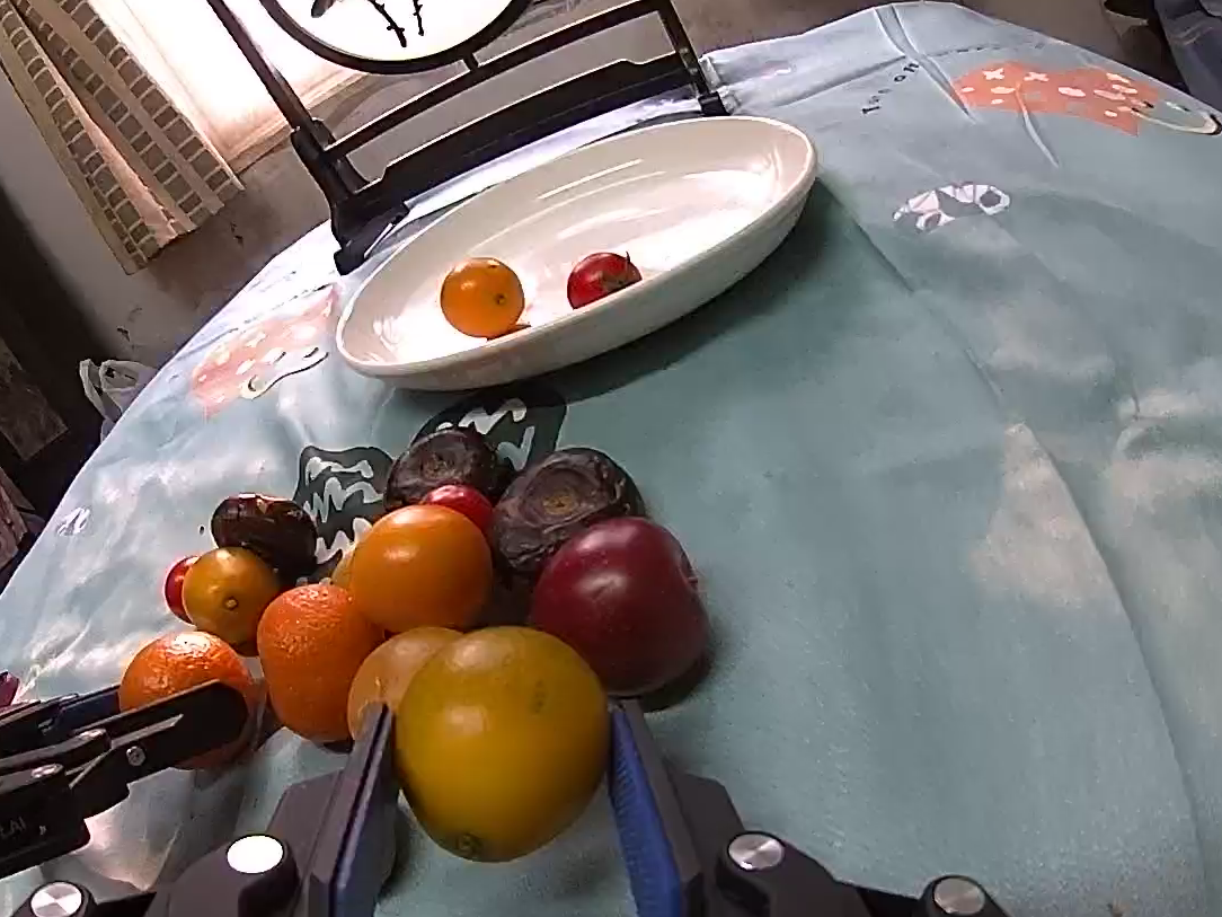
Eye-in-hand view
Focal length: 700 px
(1) At what distance from the camera does the smooth yellow-orange fruit @ (502, 735) appear?
[A] 4.8 cm [B] 10.3 cm [C] 21.9 cm [D] 46.7 cm
Solution: B
(2) How wide is the smooth yellow-orange fruit @ (502, 735), so I know how far to open the claw?
[A] 2.2 cm [B] 5.3 cm [C] 1.4 cm [D] 3.4 cm
Solution: D
